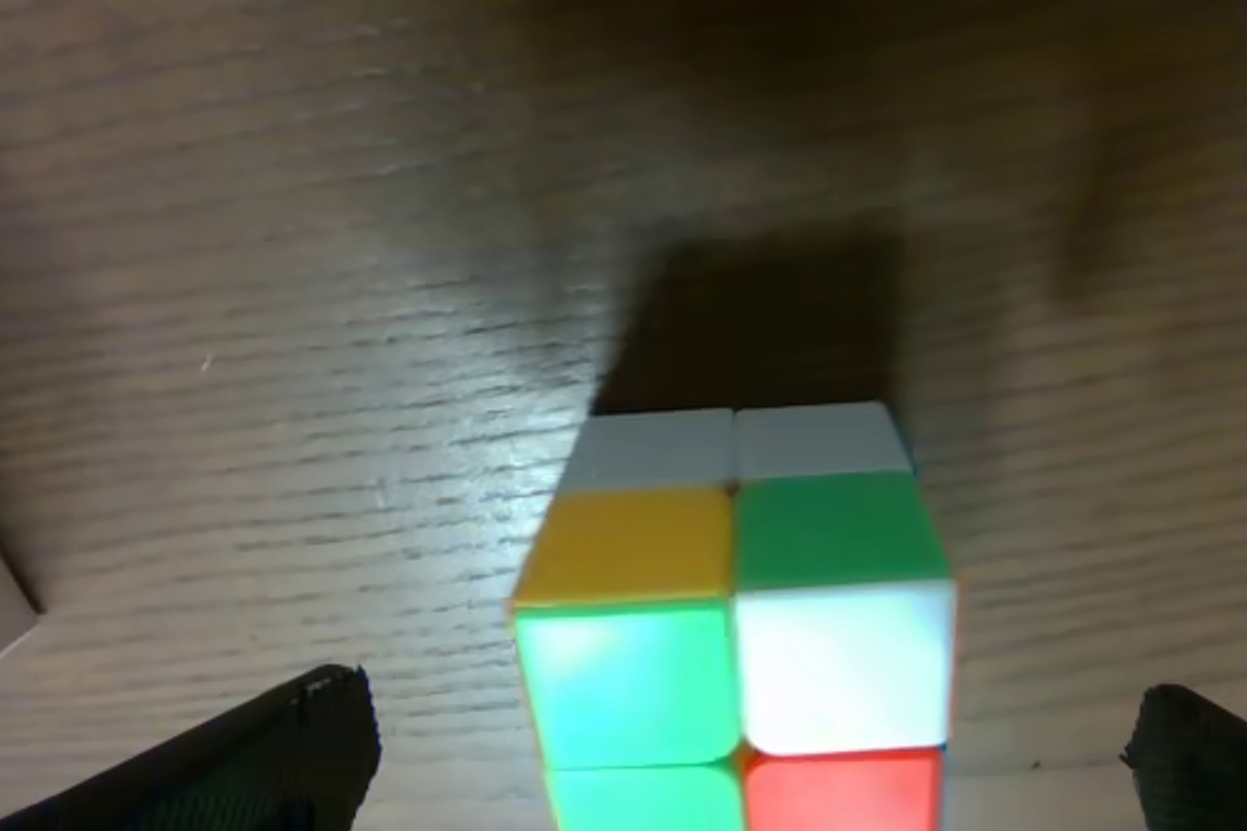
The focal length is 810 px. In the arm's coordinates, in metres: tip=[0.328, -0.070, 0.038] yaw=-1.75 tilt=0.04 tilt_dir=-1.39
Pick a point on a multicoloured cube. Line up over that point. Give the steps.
Multicoloured cube: at (735, 605)
Where the gripper would land: (744, 733)
Error right in the image ≈ -0.001 m
Error up in the image ≈ 0.018 m
Image right, in the arm's axes = (cos(yaw), sin(yaw)) = (cos(-1.75), sin(-1.75)) = (-0.178, -0.984)
Image up, in the arm's axes = (-sin(yaw), cos(yaw)) = (0.984, -0.178)
Move = error right × image right + error up × image up = -0.001 × (-0.178, -0.984) + 0.018 × (0.984, -0.178) = (0.018, -0.002) m
New position = tip + move = (0.328, -0.070) + (0.018, -0.002) = (0.346, -0.072) m
Length of the move = √(0.018² + (-0.002)²) = 0.018 m
Lined up before moving (within 0.02 m)? 0.018 < 0.02, so yes
